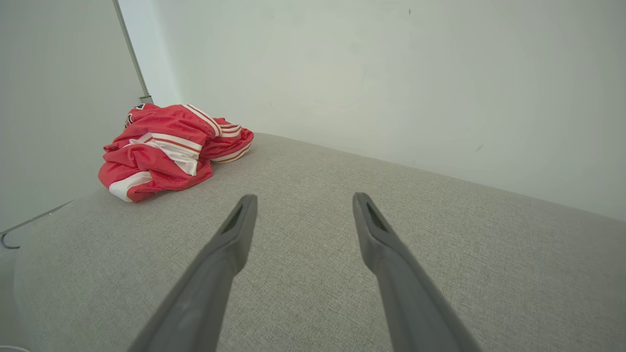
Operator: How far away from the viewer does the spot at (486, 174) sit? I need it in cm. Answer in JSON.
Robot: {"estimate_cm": 51.0}
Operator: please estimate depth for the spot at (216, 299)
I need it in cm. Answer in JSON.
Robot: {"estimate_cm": 7.1}
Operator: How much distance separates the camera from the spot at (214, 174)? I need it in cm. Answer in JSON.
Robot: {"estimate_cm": 40.1}
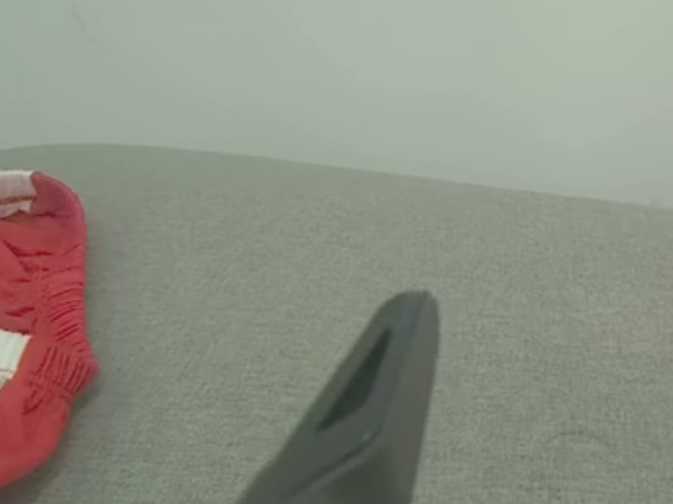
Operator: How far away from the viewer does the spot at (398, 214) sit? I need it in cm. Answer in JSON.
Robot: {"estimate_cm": 45.3}
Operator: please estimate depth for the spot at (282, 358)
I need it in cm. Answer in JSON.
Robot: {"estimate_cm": 33.4}
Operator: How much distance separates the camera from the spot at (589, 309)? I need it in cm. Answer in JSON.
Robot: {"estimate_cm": 35.7}
